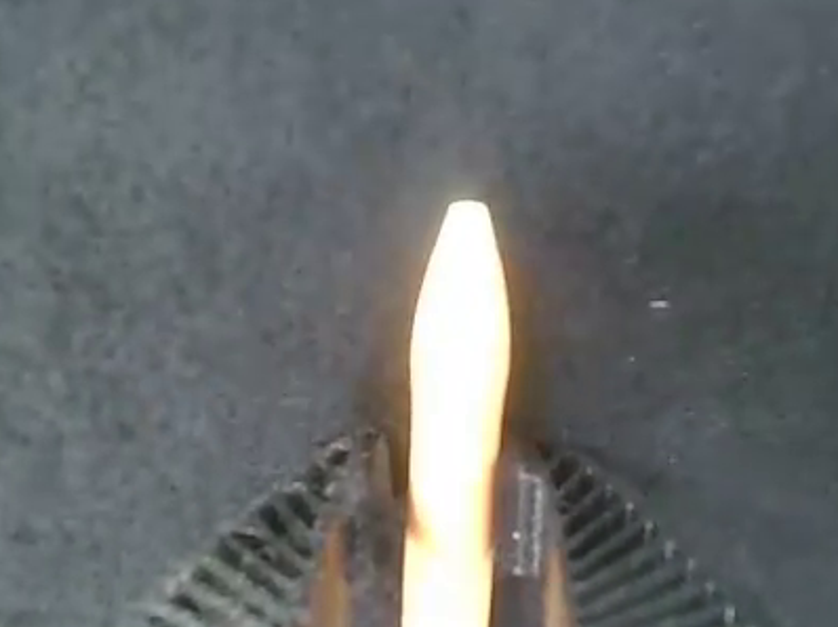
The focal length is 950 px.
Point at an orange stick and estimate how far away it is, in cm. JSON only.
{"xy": [455, 348], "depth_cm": 10.9}
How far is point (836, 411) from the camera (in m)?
0.12
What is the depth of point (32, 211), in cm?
10.5
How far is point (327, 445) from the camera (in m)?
0.12
